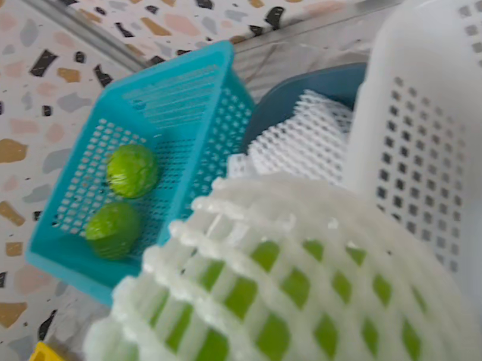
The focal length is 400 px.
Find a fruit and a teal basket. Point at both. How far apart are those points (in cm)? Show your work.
Fruit: at (133, 168), depth ≈ 55.7 cm
Teal basket: at (180, 106), depth ≈ 56.5 cm
Gap in the image plane ≈ 10.4 cm
Depth gap = 56.5 - 55.7 = 0.8 cm
Total distance = √(gap in the image plane² + depth gap²) = √(10.4² + 0.8²) = 10.4 cm
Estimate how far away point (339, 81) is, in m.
0.348
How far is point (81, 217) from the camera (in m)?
0.600
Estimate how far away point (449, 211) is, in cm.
26.0
